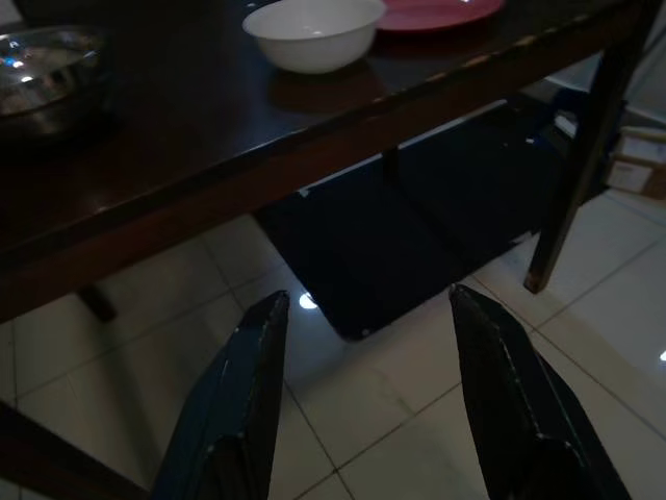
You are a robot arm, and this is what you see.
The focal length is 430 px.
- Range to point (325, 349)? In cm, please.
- around 104.0 centimetres
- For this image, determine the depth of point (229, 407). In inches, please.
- around 2.8 inches
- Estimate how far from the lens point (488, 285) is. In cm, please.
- around 109.0 centimetres
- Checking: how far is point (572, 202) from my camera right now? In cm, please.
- around 83.2 centimetres
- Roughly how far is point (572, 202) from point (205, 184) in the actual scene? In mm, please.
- around 745 millimetres
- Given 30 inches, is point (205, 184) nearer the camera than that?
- yes
